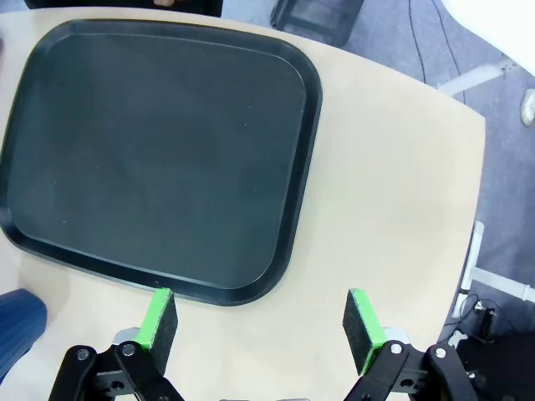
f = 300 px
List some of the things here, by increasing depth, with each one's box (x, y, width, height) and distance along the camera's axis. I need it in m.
1. black plastic tray: [0, 20, 321, 285], 0.281 m
2. dark gray plastic stool: [270, 0, 94, 48], 1.012 m

